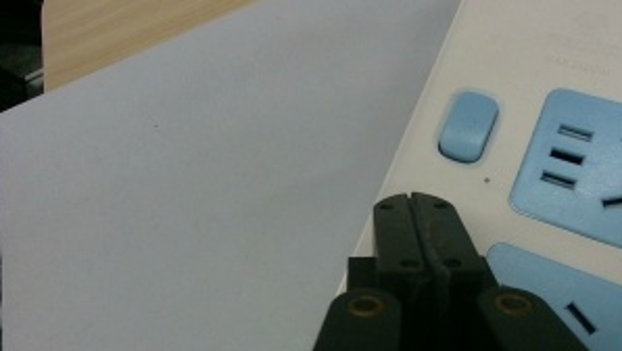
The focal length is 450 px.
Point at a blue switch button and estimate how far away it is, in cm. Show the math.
Pixel: (472, 111)
Edge pixels: (455, 160), (480, 94)
Size in the image = sqrt((480 - 455)^2 + (160 - 94)^2) = 71 px
Actual size ≈ 1.9 cm
Depth = focal length * actual size / size in the image = 450 * 1.9 / 71 = 12.0 cm
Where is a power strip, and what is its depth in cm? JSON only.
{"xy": [562, 132], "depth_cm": 11.0}
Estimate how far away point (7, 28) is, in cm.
99.2
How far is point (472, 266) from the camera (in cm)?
7.6
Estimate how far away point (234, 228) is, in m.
0.159
